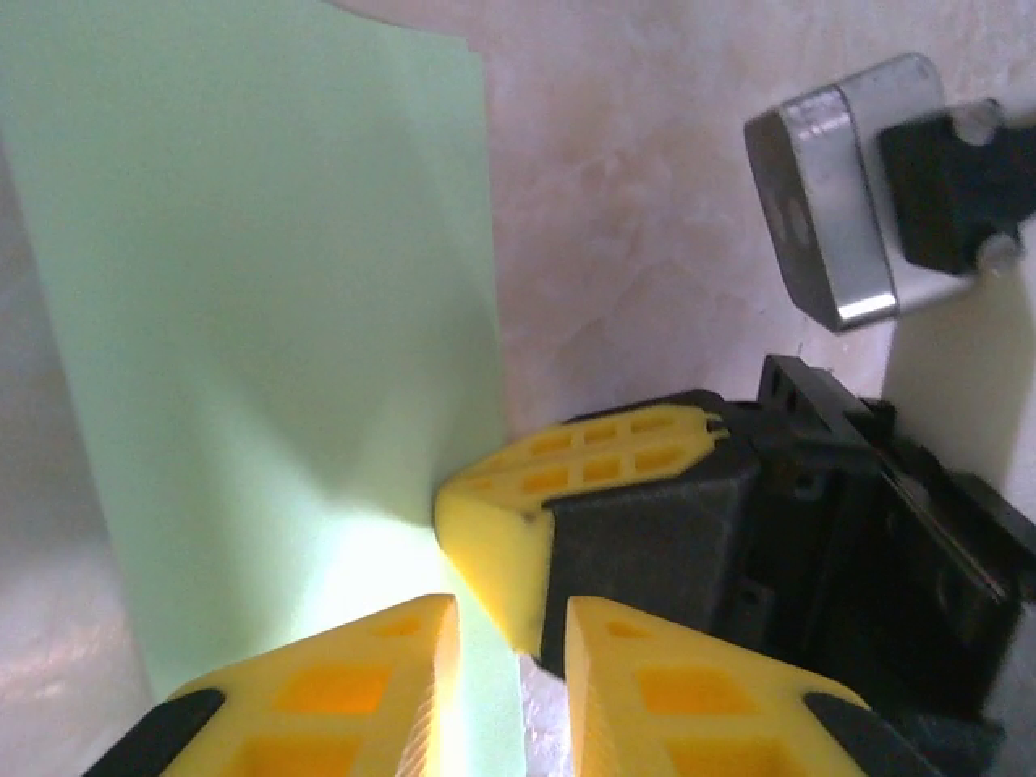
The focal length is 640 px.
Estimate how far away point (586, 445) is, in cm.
14.1
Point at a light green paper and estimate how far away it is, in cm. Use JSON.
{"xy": [250, 177], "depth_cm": 11.2}
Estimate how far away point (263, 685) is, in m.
0.065
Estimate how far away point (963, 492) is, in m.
0.102
